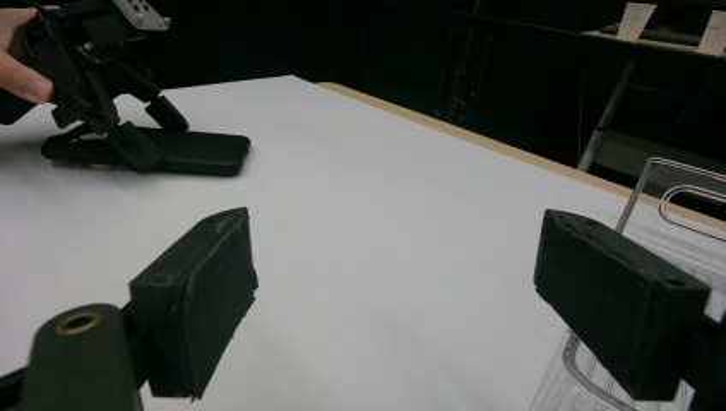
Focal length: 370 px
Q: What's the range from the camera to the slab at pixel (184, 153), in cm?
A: 34.1 centimetres
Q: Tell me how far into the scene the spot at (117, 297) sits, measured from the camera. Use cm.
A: 21.3 centimetres
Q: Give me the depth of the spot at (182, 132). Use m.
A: 0.380 metres
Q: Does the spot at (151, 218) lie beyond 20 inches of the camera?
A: no
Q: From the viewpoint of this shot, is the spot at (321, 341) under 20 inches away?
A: yes
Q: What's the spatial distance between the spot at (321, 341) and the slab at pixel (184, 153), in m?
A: 0.232 metres
